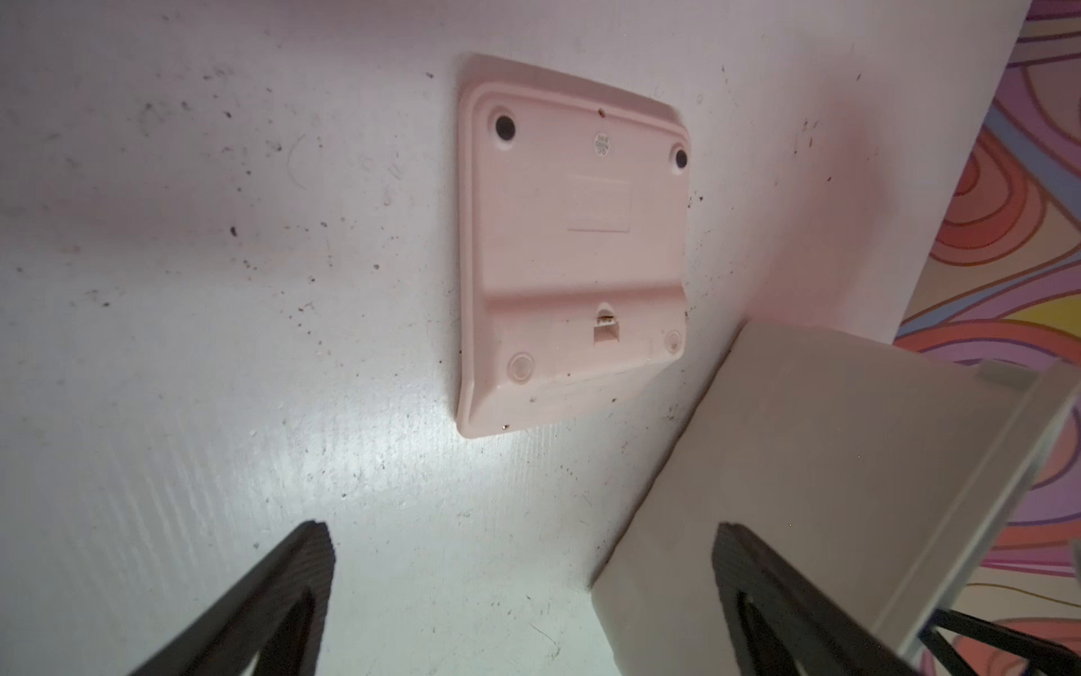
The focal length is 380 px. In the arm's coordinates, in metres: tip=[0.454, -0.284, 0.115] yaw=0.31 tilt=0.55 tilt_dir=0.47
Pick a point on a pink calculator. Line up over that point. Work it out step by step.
Pink calculator: pixel (570, 252)
Spot straight below the gripper: (434, 379)
Error right in the image ≈ 0.058 m
Error up in the image ≈ 0.052 m
Image right, in the arm's axes = (cos(yaw), sin(yaw)) = (cos(0.31), sin(0.31)) = (0.952, 0.305)
Image up, in the arm's axes = (-sin(yaw), cos(yaw)) = (-0.305, 0.952)
Move = error right × image right + error up × image up = 0.058 × (0.952, 0.305) + 0.052 × (-0.305, 0.952) = (0.039, 0.067) m
New position = tip + move = (0.454, -0.284) + (0.039, 0.067) = (0.493, -0.217) m
Distance to move = √(0.039² + 0.067²) = 0.078 m
Lined up already (within 0.02 m)? 0.078 ≥ 0.02, so no
